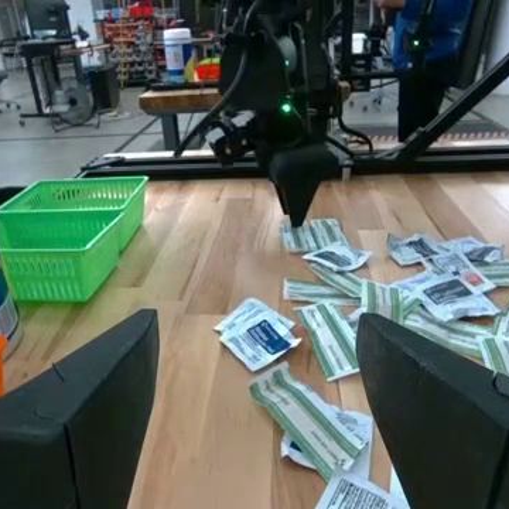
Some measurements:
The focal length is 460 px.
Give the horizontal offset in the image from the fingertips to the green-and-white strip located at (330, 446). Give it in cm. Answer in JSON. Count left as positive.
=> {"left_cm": -5.2}
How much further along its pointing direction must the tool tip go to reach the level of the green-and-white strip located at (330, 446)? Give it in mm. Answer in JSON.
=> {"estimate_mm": 123}
